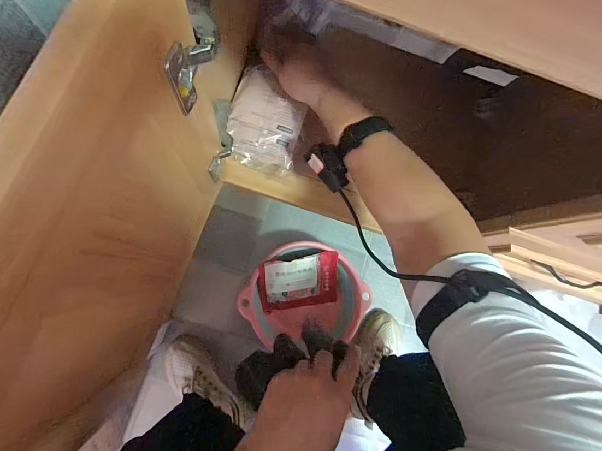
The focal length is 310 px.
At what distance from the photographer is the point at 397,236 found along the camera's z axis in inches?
13.86

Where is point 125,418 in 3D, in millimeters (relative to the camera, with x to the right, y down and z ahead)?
(-408, 447, 691)

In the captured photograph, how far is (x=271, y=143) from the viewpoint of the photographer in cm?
47.1

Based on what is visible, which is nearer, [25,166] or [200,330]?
[25,166]

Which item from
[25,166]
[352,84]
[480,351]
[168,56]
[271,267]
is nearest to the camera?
[25,166]

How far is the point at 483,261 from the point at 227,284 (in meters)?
0.646

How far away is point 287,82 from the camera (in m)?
0.424

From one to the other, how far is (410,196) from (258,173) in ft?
0.832

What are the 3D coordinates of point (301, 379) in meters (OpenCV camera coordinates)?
(-0.001, 0.148, 0.298)

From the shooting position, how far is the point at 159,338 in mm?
703

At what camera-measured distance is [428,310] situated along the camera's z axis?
0.283 m

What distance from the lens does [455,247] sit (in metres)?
0.309

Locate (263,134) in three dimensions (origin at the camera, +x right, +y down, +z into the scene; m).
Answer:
(-0.059, -0.140, 0.466)

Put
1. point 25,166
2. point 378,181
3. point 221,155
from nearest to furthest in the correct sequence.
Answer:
point 25,166
point 378,181
point 221,155

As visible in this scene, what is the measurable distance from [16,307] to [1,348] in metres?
0.021

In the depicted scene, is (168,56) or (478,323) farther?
(478,323)

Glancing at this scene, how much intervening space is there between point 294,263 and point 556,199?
0.512 m

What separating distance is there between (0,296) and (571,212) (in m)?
0.423

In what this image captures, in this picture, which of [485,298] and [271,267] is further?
[271,267]

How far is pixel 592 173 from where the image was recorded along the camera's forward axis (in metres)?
0.280

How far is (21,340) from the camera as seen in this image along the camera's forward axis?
146mm

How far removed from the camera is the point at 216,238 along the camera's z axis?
2.654 feet

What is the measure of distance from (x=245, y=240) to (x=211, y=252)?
95 millimetres
